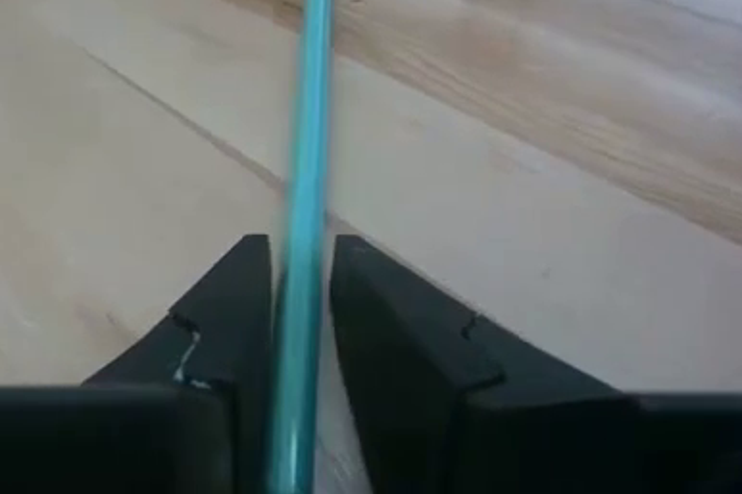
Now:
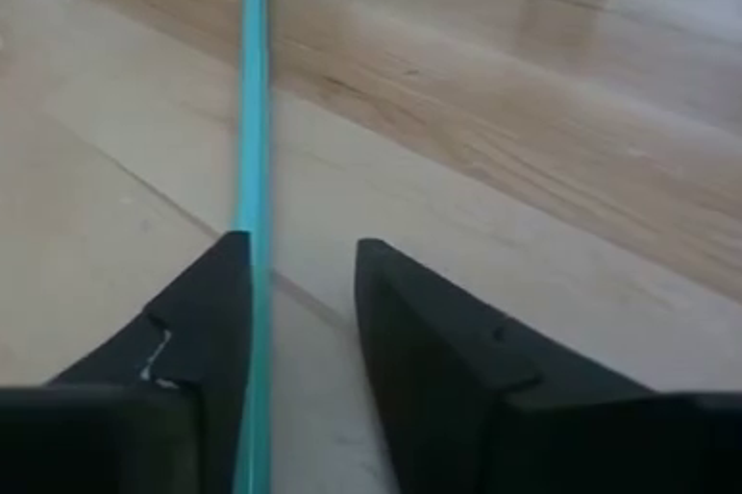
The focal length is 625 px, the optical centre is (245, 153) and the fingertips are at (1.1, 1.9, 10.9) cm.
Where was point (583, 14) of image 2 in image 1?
out of view
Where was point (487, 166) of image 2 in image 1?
[407, 70]
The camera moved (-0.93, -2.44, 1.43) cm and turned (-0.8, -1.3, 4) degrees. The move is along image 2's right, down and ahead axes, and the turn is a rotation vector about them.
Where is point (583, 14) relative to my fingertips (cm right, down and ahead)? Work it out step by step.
Same point in image 1: out of view, so can't triangulate
Estimated depth ≈ 15.1 cm
Right of the camera = (x − centre x) × depth / focal length = (583 − 245) × 15.1 / 625 = 8.2 cm
Down from the camera = (y − centre y) × depth / focal length = (14 − 153) × 15.1 / 625 = -3.4 cm
From the fingertips = (right, down, depth) − fingertips = (8.2, -3.4, 15.1) − (1.1, 1.9, 10.9) = (7.1, -5.3, 4.2) cm
Between the fingers? no
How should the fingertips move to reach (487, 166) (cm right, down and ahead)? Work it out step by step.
Same point in image 1: (407, 70)
Lens distortion: small
With the camera's turn undone = (407, 70) rotated by (0.8, 1.3, -4) degrees = (416, 49)
Disparity in y = 49 − 166 = -117 px
Pixels from centre = 49 − 153 = -104 px
Depth = (focal length × move down − pixels from centre × move ahead) / disparity = (625 × (-2.44) − (-104) × 1.43) / (-117) = (-1525 − (-148.72)) / (-117) = -1376.28 / (-117) = 11.8 cm
Right of the camera = (x − centre x) × depth / focal length = (487 − 245) × 11.8 / 625 = 4.6 cm
Down from the camera = (y − centre y) × depth / focal length = (166 − 153) × 11.8 / 625 = 0.2 cm
From the fingertips = (right, down, depth) − fingertips = (4.6, 0.2, 11.8) − (1.1, 1.9, 10.9) = (3.5, -1.7, 0.9) cm
Between the fingers? maybe
